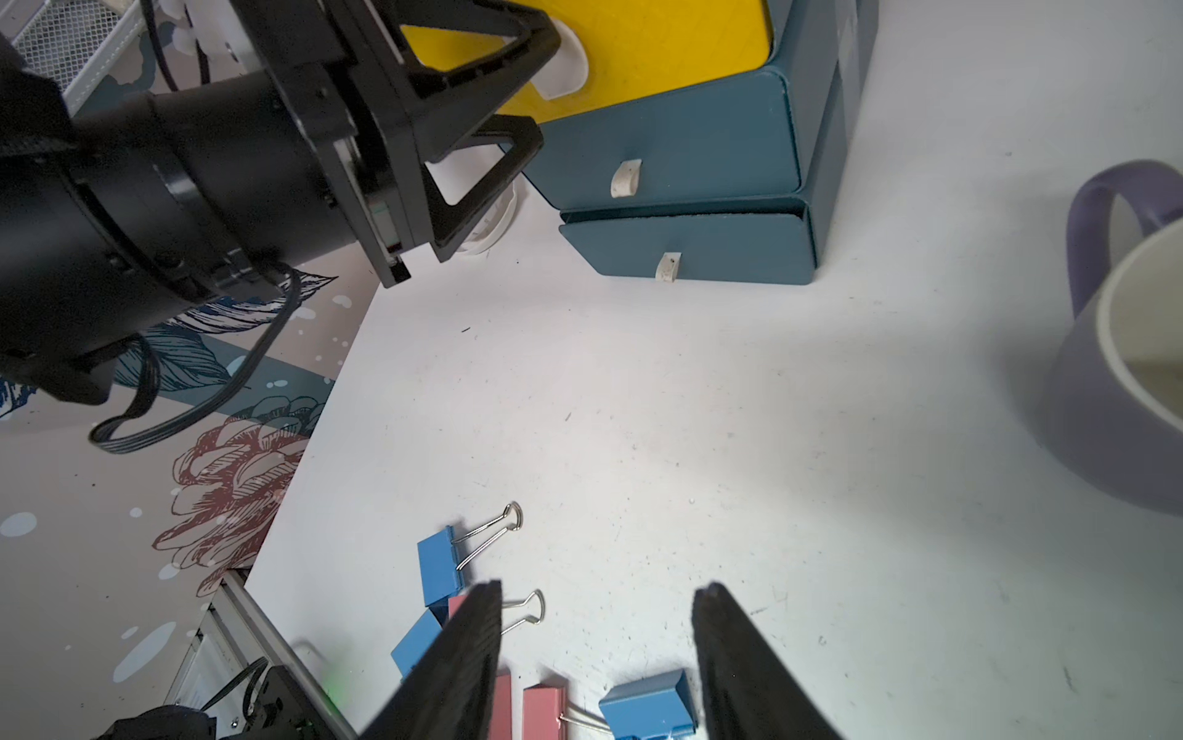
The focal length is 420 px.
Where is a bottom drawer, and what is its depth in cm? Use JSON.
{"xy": [741, 248], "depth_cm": 27.3}
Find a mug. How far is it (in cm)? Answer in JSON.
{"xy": [1082, 425], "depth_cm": 15.5}
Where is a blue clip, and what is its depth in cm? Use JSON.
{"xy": [647, 710], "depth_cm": 23.4}
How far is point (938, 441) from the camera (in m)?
0.22
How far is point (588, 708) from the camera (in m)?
0.27
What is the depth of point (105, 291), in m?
0.12
